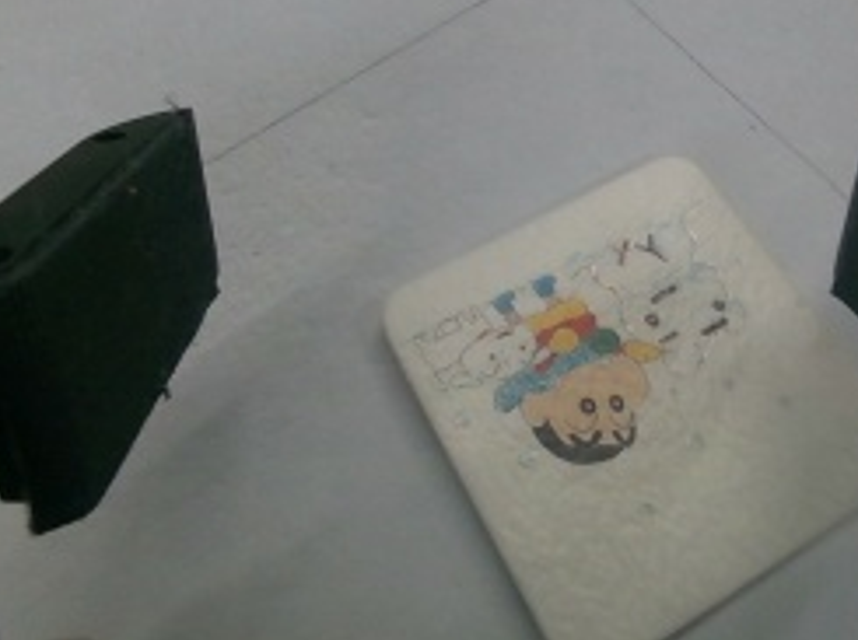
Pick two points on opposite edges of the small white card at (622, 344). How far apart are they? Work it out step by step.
Actual span ≈ 5.8 cm
Endpoints: (552, 215), (748, 578)
Span in pixels = √((748 - 552)² + (578 - 215)²) = 413 px
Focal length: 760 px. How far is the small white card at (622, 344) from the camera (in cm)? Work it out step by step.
Depth = focal length · actual span / span in pixels = 760 · 5.8 / 413 = 10.7 cm
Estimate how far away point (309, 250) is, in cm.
12.5
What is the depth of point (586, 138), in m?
0.134
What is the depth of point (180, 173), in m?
0.089
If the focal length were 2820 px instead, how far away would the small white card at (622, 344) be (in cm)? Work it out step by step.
Depth = focal length · actual span / span in pixels = 2820 · 5.8 / 413 = 39.6 cm
